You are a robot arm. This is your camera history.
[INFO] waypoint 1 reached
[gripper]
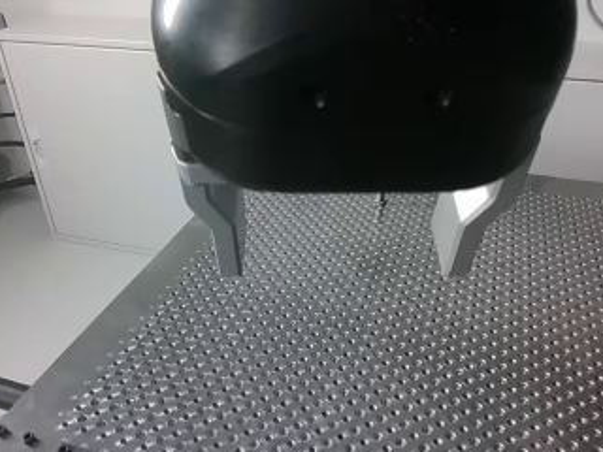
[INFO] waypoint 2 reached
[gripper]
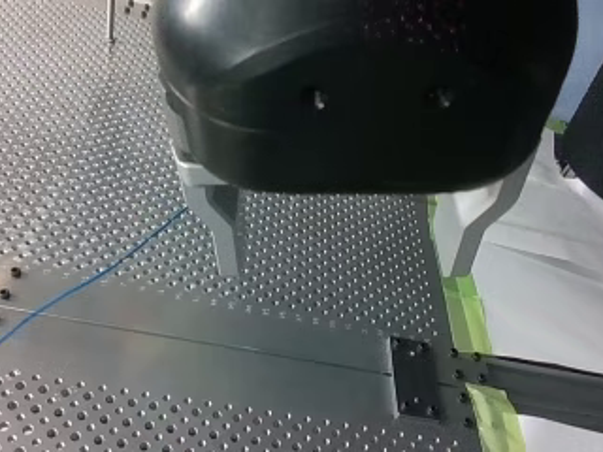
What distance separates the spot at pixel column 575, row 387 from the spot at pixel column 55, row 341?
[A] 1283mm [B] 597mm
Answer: B
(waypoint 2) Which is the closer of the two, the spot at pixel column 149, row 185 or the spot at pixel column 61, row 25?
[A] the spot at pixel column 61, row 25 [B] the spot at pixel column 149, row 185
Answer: B
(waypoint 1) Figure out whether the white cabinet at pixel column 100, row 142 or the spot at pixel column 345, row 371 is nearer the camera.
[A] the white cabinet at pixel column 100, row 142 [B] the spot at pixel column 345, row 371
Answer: B
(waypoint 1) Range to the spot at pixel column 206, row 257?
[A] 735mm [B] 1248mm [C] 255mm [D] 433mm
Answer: A
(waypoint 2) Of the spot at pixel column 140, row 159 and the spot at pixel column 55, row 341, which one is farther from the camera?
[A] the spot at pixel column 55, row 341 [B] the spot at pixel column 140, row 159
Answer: B
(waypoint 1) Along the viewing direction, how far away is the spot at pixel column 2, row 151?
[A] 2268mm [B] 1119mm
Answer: A
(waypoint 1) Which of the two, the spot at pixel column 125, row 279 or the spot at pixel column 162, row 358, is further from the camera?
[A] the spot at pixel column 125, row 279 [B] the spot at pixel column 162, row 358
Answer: A
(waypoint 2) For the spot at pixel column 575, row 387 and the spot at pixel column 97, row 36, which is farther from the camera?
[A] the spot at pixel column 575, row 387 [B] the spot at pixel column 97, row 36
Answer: B
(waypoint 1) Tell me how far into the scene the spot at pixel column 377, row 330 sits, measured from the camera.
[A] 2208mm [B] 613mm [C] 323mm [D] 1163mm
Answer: B
